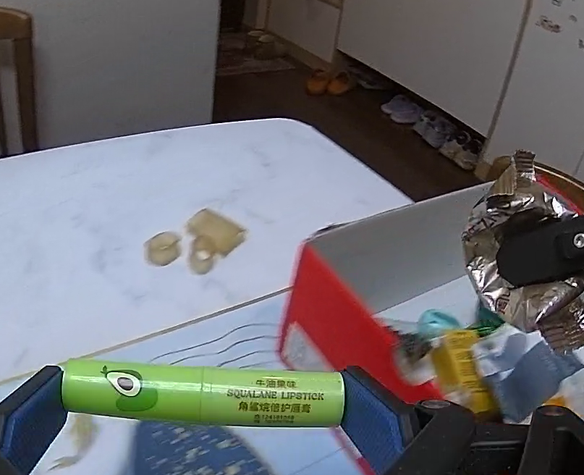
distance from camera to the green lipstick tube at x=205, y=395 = 13.7 cm.
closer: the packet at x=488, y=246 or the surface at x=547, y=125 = The packet at x=488, y=246.
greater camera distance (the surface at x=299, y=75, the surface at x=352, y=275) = The surface at x=299, y=75.
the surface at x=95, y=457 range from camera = 30.7 cm.
